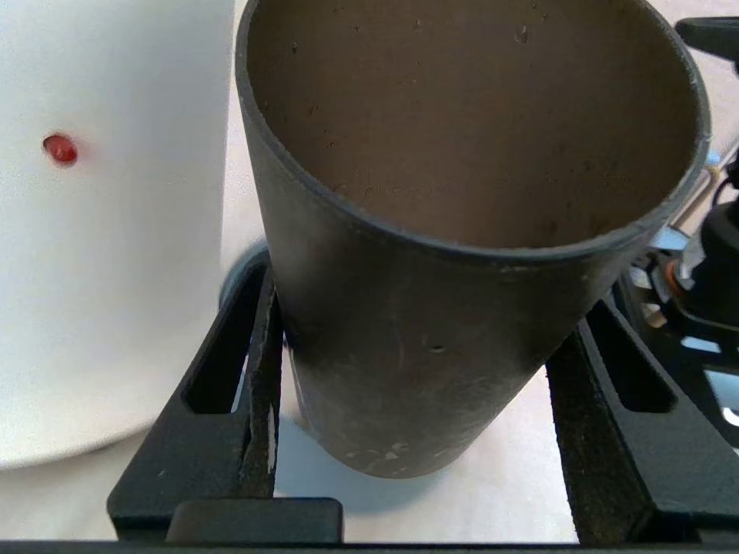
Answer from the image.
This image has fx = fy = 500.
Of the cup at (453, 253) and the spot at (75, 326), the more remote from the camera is the spot at (75, 326).
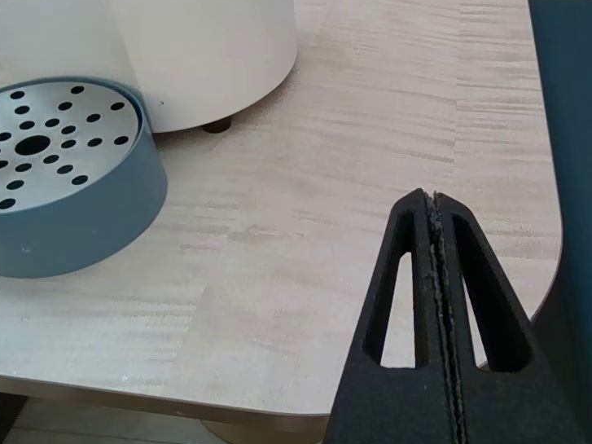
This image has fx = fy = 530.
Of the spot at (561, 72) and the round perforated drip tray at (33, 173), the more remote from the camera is the spot at (561, 72).
